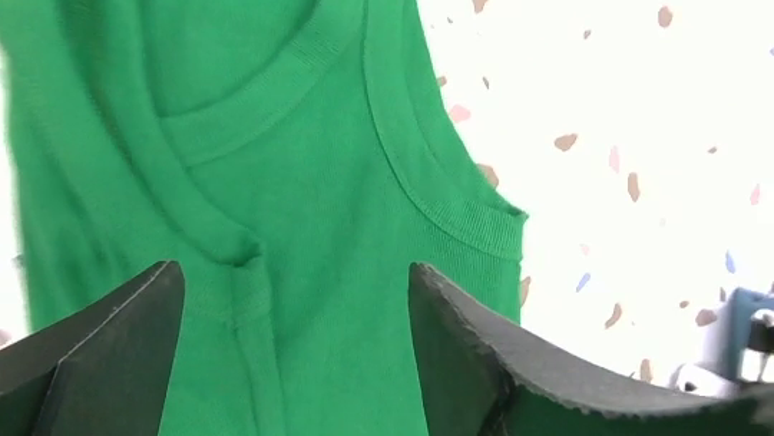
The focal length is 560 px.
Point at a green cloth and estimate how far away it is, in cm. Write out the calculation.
Location: (227, 112)
Edge pixels: (20, 216), (456, 133)
Span in the image = √((456 - 20)² + (216 - 133)²) = 444 px
True span ≈ 21.2 cm
Depth = focal length × true span / span in the image = 560 × 21.2 / 444 = 26.7 cm
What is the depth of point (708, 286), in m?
0.371
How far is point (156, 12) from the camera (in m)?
0.244
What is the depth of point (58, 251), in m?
0.232
